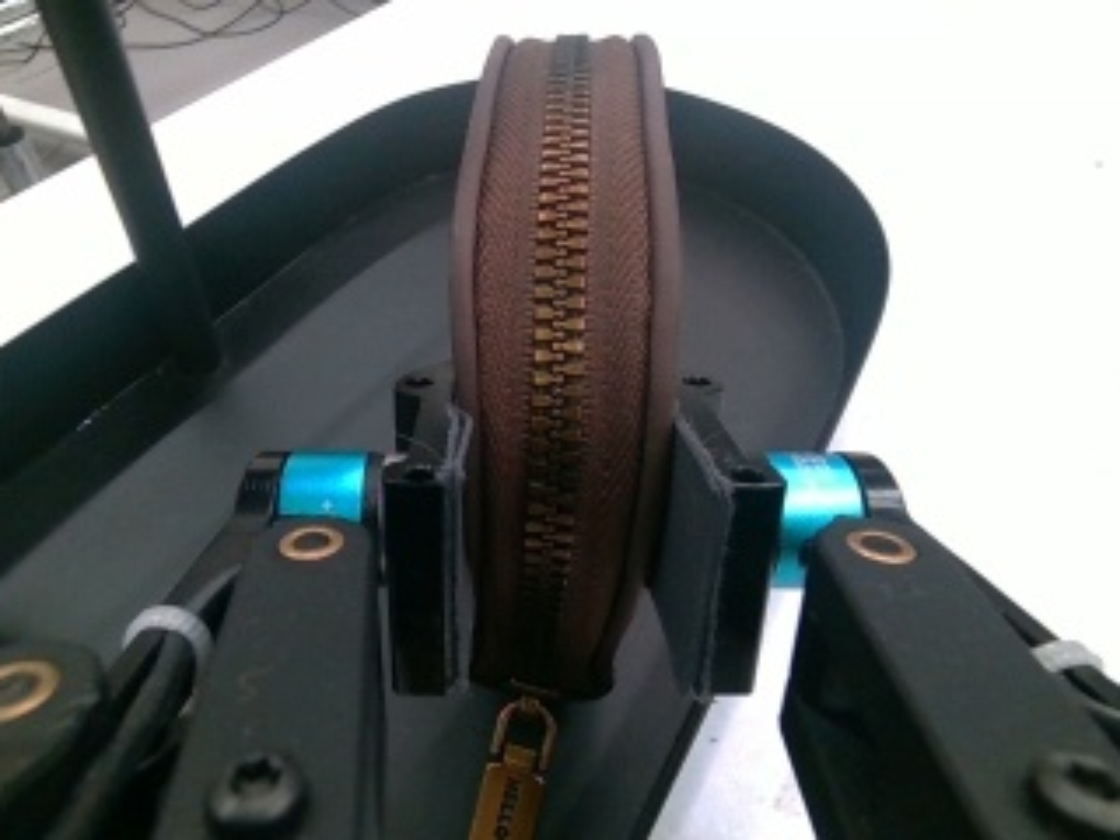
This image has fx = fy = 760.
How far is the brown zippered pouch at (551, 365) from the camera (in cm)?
8.8
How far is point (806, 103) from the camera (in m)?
0.29
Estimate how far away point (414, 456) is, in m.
0.08
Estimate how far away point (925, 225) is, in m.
0.24
